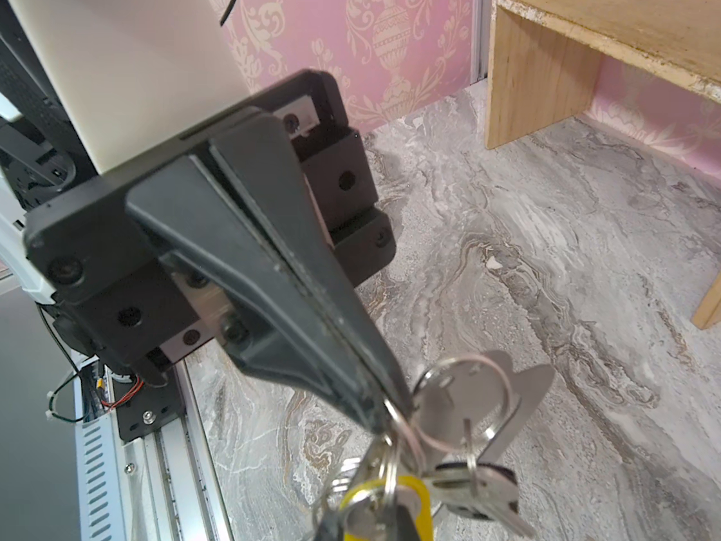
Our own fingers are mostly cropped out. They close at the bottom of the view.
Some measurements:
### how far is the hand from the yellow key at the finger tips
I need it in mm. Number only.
7

